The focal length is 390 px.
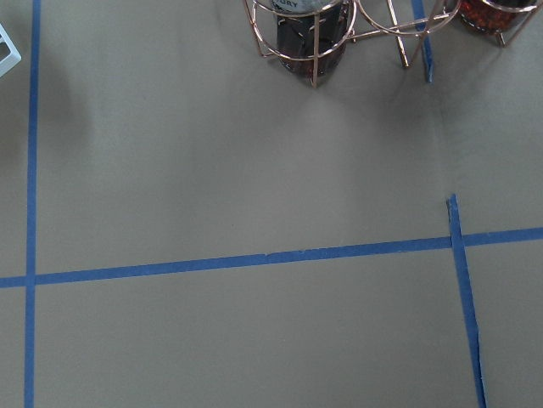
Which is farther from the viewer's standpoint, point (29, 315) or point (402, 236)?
point (29, 315)

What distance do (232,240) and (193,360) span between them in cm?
11.3

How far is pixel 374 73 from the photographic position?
0.37 metres

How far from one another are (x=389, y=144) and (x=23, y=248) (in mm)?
370

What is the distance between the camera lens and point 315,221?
14.11 inches

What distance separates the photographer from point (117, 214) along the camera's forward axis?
1.262 ft

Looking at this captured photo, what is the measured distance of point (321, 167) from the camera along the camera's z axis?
0.36 metres

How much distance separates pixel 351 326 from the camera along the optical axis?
0.34 metres

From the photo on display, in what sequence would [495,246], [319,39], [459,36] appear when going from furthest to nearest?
[459,36]
[495,246]
[319,39]

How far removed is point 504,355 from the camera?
0.32 meters

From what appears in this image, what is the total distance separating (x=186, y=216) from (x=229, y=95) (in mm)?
125

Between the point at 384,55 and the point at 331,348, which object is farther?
the point at 384,55

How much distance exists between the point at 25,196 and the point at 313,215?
29.2 centimetres

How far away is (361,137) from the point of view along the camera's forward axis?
1.196 feet

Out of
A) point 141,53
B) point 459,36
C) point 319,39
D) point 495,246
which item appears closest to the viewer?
point 319,39

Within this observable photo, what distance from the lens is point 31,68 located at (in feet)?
1.39

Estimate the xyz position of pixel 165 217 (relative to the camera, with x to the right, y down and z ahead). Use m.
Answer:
(-0.101, 0.010, 0.378)

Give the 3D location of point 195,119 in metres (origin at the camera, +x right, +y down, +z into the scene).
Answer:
(-0.075, -0.085, 0.389)

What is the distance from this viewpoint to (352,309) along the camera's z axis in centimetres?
34.3

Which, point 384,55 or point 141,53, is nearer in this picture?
point 384,55

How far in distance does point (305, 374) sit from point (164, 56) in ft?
1.10

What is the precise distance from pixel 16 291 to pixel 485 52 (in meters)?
0.50

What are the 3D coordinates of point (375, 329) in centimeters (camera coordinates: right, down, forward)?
(8.9, 10.5, 33.8)
